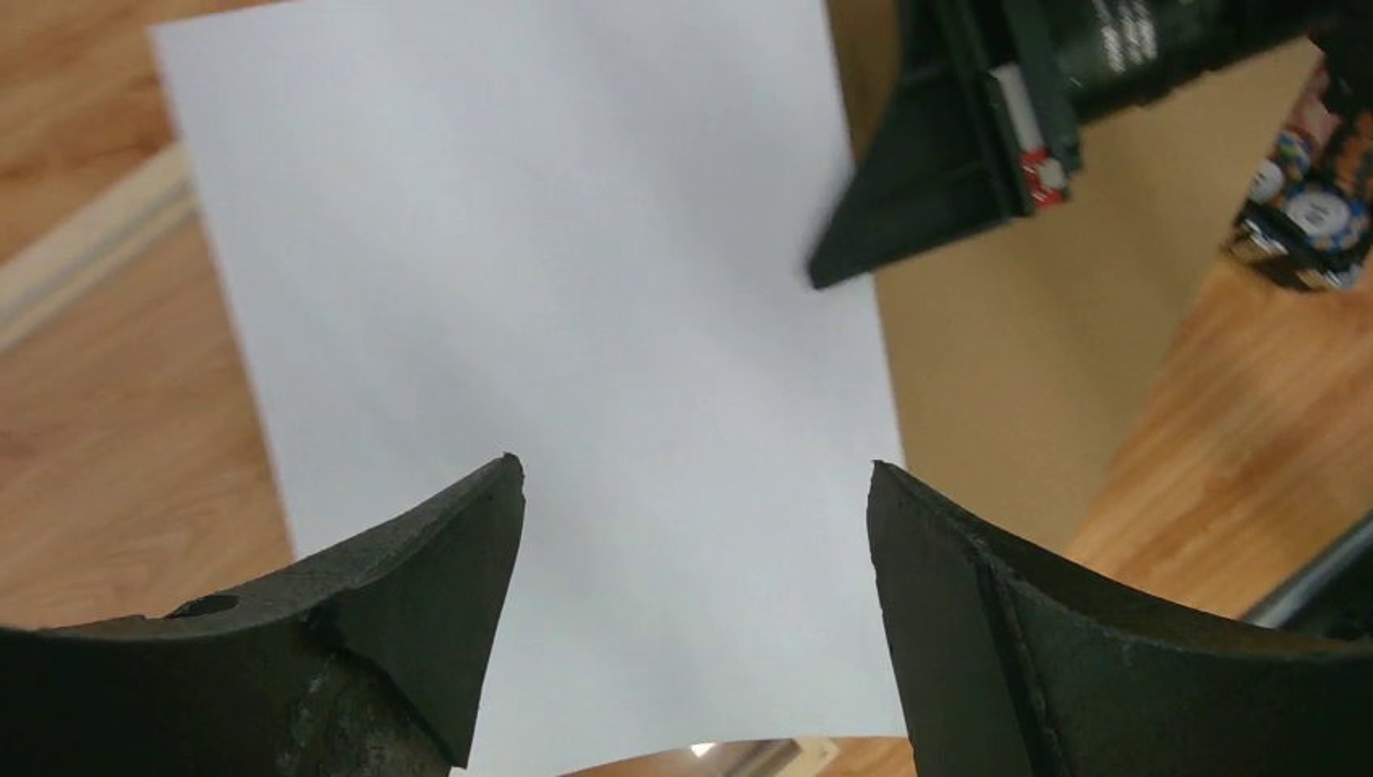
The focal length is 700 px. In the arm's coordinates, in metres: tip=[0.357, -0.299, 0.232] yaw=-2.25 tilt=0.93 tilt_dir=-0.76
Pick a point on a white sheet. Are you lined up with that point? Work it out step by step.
White sheet: at (522, 182)
Spot straight below the gripper: (651, 444)
Offset right in the picture ≈ -0.061 m
Offset up in the picture ≈ 0.120 m
Picture right, in the arm's axes = (cos(yaw), sin(yaw)) = (cos(-2.25), sin(-2.25)) = (-0.628, -0.778)
Picture up, in the arm's axes = (-sin(yaw), cos(yaw)) = (0.778, -0.628)
Move = offset right · picture right + offset up · picture up = -0.061 · (-0.628, -0.778) + 0.120 · (0.778, -0.628) = (0.132, -0.028) m
New position = tip + move = (0.357, -0.299) + (0.132, -0.028) = (0.489, -0.327) m
Length of the move = √(0.132² + (-0.028)²) = 0.135 m
Lined up (within 0.02 m)? 0.135 ≥ 0.02, so no
